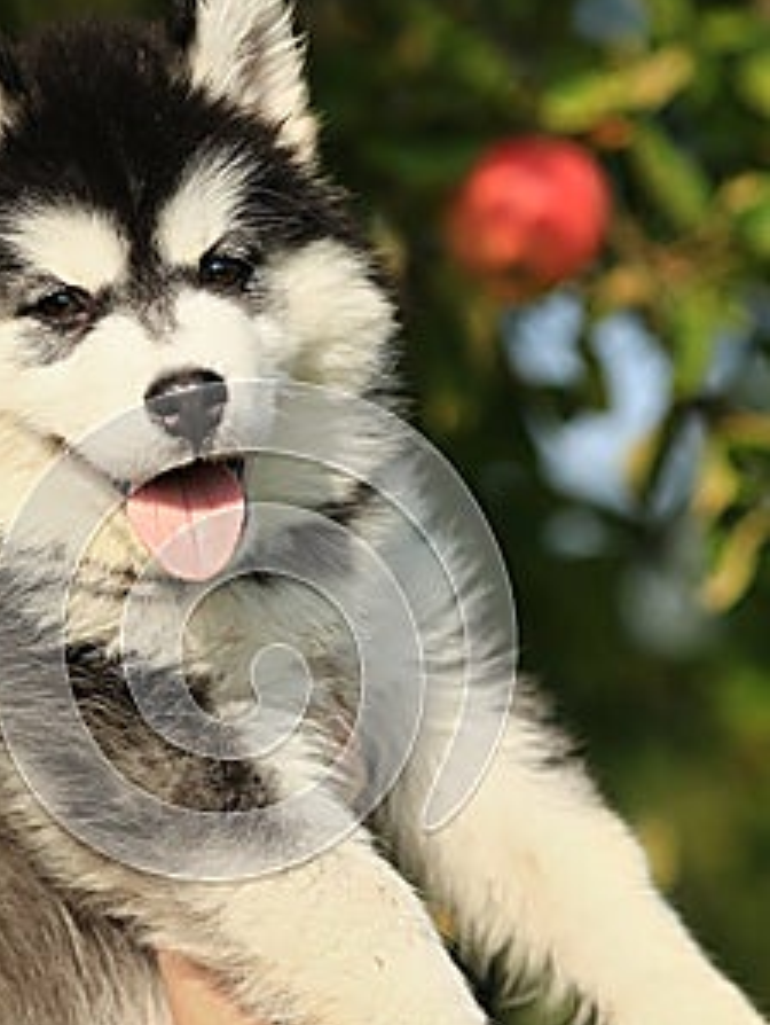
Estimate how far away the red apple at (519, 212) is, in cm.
347.9
